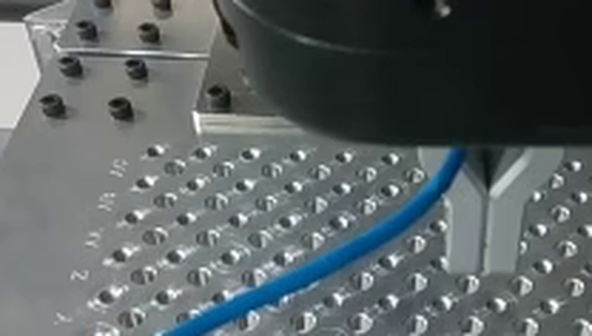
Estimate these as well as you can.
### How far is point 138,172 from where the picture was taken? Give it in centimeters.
37.1 centimeters.

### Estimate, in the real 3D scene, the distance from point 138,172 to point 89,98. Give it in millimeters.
58 millimeters.

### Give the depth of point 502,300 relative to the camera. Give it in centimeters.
31.1 centimeters.

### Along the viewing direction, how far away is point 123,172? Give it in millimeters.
371 millimeters.

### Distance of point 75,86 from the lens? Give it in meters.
0.416 meters.

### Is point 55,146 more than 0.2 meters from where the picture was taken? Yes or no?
Yes.

